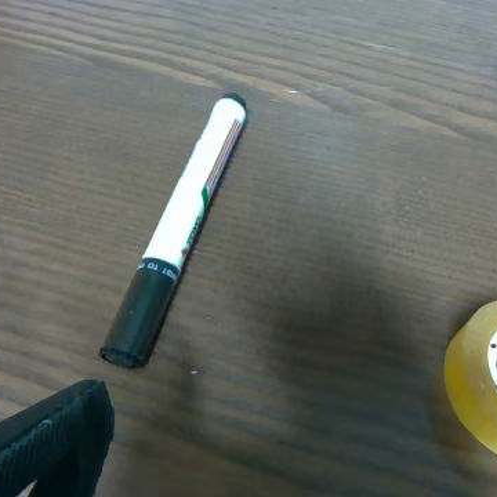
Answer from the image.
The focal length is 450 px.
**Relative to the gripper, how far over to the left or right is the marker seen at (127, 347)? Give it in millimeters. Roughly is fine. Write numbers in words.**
left sixty-five millimetres

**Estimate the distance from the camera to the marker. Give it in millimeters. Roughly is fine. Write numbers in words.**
one hundred fifty-five millimetres

